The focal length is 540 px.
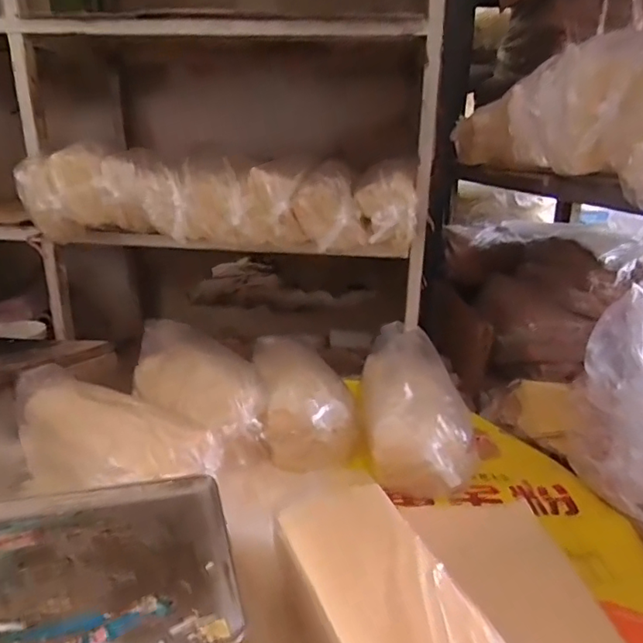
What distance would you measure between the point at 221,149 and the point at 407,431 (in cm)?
106.6

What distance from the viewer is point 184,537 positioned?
561mm

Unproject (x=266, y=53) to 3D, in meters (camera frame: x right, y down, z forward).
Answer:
(-0.142, -0.684, 1.377)

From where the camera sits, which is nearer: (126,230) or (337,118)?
(126,230)

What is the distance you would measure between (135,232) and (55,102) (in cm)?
63.6

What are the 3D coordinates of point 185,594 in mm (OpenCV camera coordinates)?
(-125, 250, 493)

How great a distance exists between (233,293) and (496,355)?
105.3cm

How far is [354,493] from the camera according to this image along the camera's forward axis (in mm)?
580

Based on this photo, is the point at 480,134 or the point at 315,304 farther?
the point at 315,304

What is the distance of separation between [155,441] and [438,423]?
1.279ft

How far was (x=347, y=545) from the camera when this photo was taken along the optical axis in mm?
511

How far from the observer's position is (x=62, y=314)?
1.17 meters

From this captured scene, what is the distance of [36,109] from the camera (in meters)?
1.06

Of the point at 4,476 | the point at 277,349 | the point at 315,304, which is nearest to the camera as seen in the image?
the point at 4,476

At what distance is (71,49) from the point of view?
1.38 meters

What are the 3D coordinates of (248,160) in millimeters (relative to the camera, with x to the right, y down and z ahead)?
(-207, -454, 1520)

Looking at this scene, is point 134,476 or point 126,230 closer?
point 134,476

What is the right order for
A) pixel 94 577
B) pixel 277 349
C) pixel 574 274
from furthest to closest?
pixel 574 274
pixel 277 349
pixel 94 577

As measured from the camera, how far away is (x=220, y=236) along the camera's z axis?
99.6 cm

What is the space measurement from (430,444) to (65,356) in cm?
66.7

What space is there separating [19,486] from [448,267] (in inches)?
45.23

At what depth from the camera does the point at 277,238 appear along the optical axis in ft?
3.27

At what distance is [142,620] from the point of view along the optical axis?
1.528 ft
